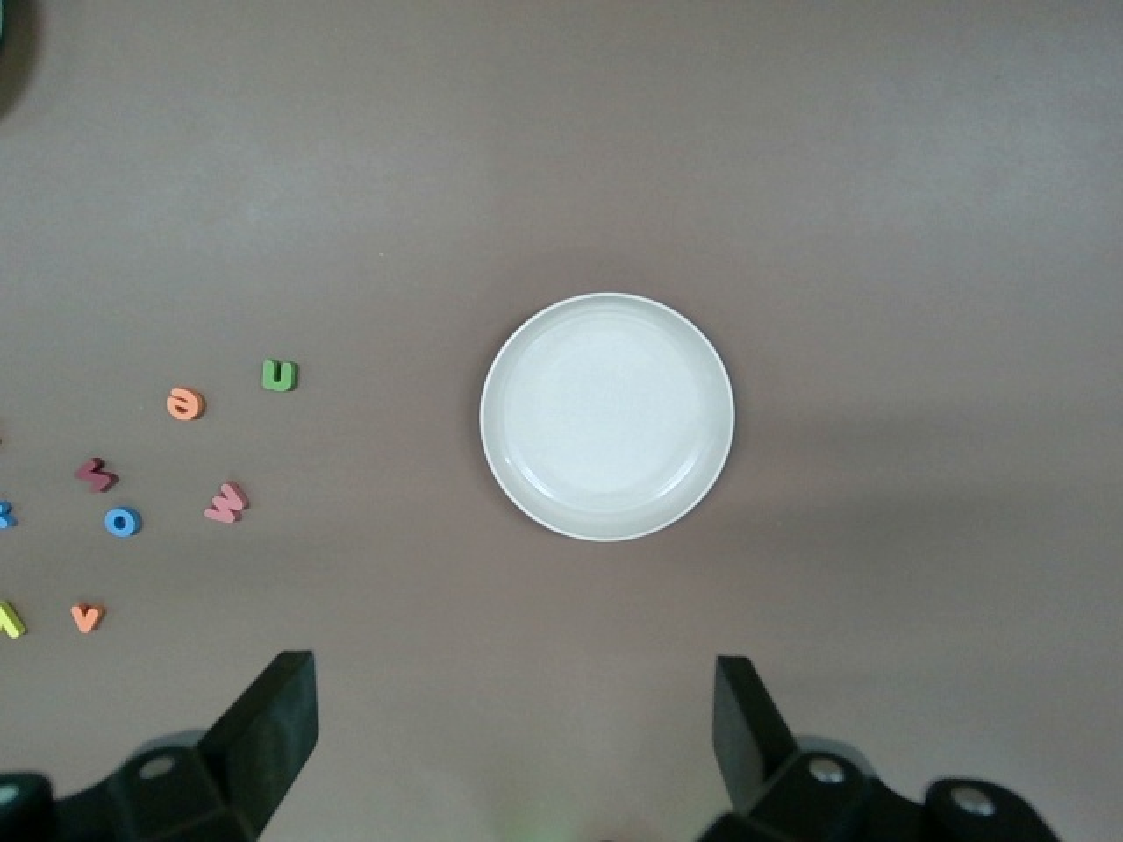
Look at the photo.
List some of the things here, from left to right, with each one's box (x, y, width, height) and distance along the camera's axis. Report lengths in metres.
- orange letter: [70, 603, 35, 32]; 0.589 m
- blue letter: [104, 507, 38, 32]; 0.574 m
- orange letter: [167, 388, 38, 33]; 0.547 m
- white plate: [481, 293, 254, 247]; 0.548 m

